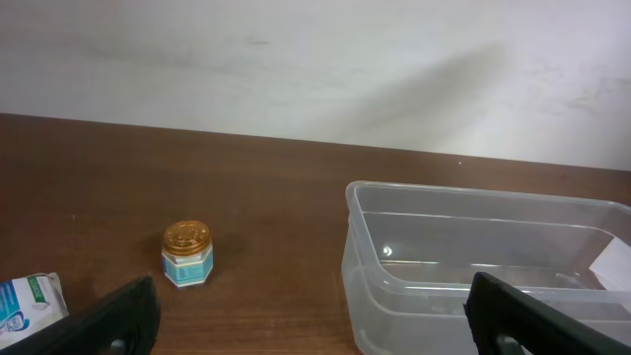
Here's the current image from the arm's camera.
The horizontal offset in the image from the tool tip to the jar is 4.4 inches left.
Along the tool axis, the container at pixel (432,235) sits beyond the tool tip by 8.5 inches.
Moving straight along its axis, the tool tip reaches the level of the jar after 6.0 inches.
For alignment with the container at pixel (432,235), the direction of travel is right.
